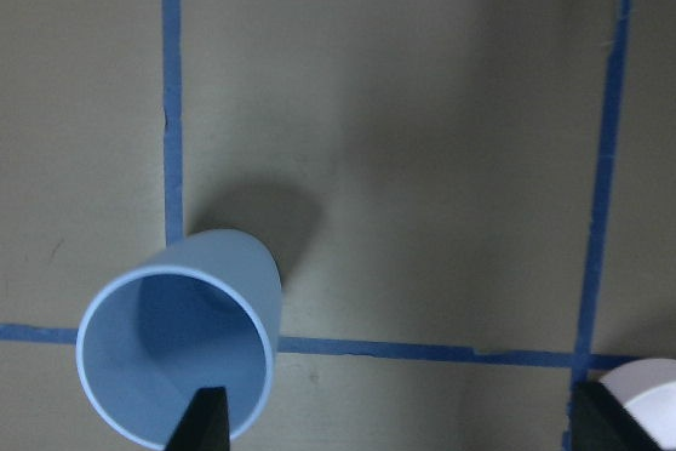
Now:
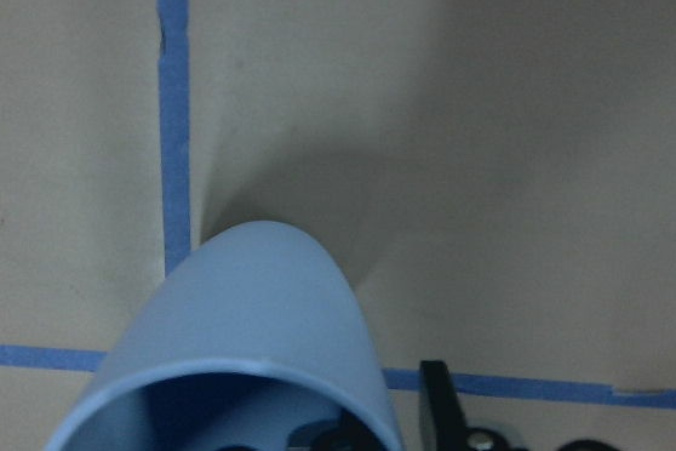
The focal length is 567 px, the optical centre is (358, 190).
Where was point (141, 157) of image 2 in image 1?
[152, 195]
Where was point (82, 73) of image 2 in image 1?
[118, 144]
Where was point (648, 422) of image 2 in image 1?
[504, 376]
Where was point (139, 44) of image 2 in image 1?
[152, 126]
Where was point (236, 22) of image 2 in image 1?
[210, 111]
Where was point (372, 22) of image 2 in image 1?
[290, 109]
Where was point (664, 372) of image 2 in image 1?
[508, 337]
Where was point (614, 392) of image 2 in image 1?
[476, 352]
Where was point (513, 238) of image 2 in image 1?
[391, 241]
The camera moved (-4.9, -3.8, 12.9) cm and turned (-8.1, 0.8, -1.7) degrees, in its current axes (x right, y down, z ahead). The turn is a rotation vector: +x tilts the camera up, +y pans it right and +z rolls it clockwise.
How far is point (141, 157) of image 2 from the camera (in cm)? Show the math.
Match in image 1: (152, 195)
Lens distortion: small
Corrected for the turn = (152, 195) rotated by (8.1, -0.8, 1.7) degrees = (142, 108)
Shift in y = 108 − 157 = -49 px
Pixels from centre = 108 − 190 = -82 px
Depth = (focal length × move down − pixels from centre × move ahead) ÷ shift = (567 × (-3.8) − (-82) × 12.9) ÷ (-49) = (-2154.6 − (-1057.8)) ÷ (-49) = -1096.8 ÷ (-49) = 22.4 cm
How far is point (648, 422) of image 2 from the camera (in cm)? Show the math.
Match in image 1: (504, 376)
Lens distortion: small
Corrected for the turn = (504, 376) rotated by (8.1, -0.8, 1.7) degrees = (486, 294)
Shift in x = 486 − 648 = -162 px
Pixels from centre = 486 − 358 = 128 px
Depth = (focal length × move right − pixels from centre × move ahead) ÷ shift = (567 × (-4.9) − 128 × 12.9) ÷ (-162) = (-2778.3 − 1651.2) ÷ (-162) = -4429.5 ÷ (-162) = 27.3 cm
